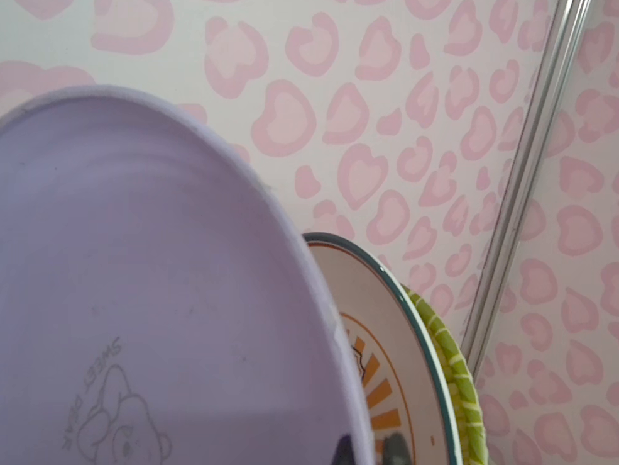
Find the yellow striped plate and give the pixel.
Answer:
(460, 397)

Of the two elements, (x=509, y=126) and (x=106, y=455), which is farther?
(x=509, y=126)

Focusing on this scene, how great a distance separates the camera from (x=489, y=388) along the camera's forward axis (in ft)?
2.465

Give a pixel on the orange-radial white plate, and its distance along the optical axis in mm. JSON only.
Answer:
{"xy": [410, 356], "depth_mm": 177}

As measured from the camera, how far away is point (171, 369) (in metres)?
0.139

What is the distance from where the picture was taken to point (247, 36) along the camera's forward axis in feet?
1.285

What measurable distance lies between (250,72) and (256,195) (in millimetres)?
338

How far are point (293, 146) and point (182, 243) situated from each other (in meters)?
0.331

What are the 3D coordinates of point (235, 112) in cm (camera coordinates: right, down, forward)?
(-6.7, -10.7, 41.2)

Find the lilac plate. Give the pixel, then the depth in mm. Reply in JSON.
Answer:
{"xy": [106, 331], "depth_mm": 153}

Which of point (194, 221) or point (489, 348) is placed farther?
point (489, 348)

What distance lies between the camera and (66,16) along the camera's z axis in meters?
0.331

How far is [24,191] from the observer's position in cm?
15.7

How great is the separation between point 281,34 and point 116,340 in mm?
332

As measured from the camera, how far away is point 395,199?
54.7cm

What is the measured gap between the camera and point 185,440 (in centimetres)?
13.6

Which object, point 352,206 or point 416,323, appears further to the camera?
point 352,206

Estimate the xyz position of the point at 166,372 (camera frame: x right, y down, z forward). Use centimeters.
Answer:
(-4.3, 4.1, 14.0)

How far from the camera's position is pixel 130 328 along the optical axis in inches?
5.81

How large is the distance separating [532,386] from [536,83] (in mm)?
462
